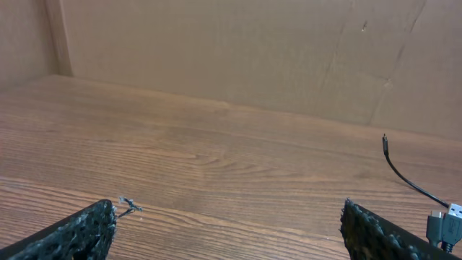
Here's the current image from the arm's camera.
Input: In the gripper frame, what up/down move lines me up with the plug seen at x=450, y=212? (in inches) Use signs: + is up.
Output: -4.3
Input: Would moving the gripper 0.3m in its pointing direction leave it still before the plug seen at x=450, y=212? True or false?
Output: False
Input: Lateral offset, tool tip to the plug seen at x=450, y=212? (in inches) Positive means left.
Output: -8.9
